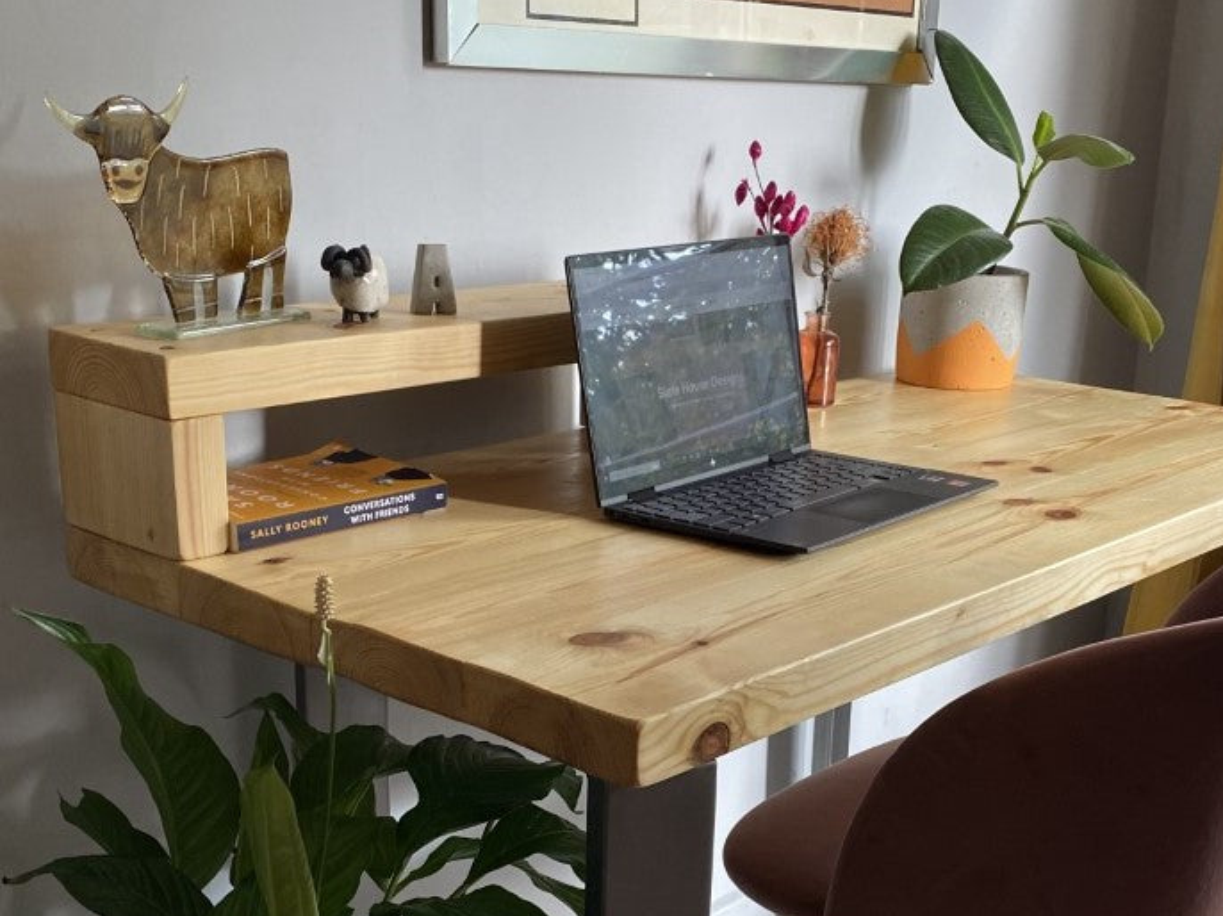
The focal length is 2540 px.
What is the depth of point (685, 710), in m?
1.65
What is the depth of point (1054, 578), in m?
1.97
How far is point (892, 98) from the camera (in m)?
2.68
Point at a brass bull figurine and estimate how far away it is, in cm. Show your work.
Position in the image: (189, 207)
Edges: (49, 95), (282, 302)
Size in the image = √((282 - 49)² + (302 - 95)²) = 312 px
Real size ≈ 23.4 cm
Depth = focal length · real size / size in the image = 2540 · 23.4 / 312 = 190.5 cm
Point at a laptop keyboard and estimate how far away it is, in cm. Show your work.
Position in the image: (769, 490)
Edges: (635, 510), (926, 471)
Size in the image = √((926 - 635)² + (510 - 471)²) = 294 px
Real size ≈ 24.3 cm
Depth = focal length · real size / size in the image = 2540 · 24.3 / 294 = 209.9 cm
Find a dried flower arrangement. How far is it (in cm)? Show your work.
Position in the image: (833, 250)
Edges: (817, 321), (844, 209)
Size in the image = √((844 - 817)² + (321 - 209)²) = 115 px
Real size ≈ 11.4 cm
Depth = focal length · real size / size in the image = 2540 · 11.4 / 115 = 251.8 cm
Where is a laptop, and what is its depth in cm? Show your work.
Position in the image: (719, 405)
Edges: (573, 255), (849, 533)
Size in the image = √((849 - 573)² + (533 - 255)²) = 392 px
Real size ≈ 32.7 cm
Depth = focal length · real size / size in the image = 2540 · 32.7 / 392 = 211.9 cm
